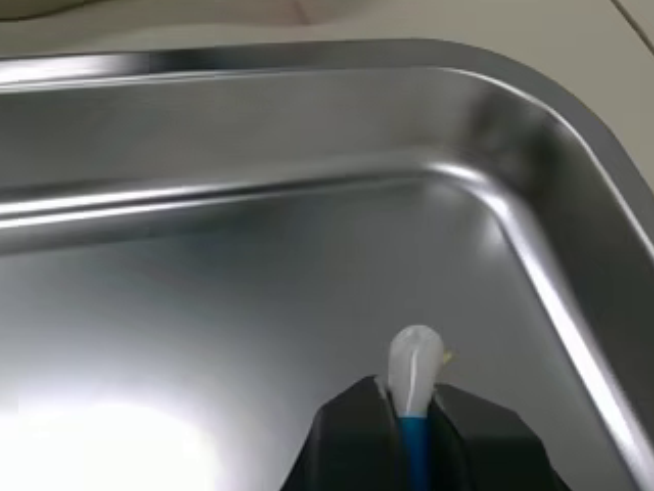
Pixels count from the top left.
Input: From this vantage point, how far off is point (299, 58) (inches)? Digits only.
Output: 8.2
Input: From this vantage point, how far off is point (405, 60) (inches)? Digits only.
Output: 8.5
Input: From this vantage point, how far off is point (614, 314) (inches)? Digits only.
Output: 7.6
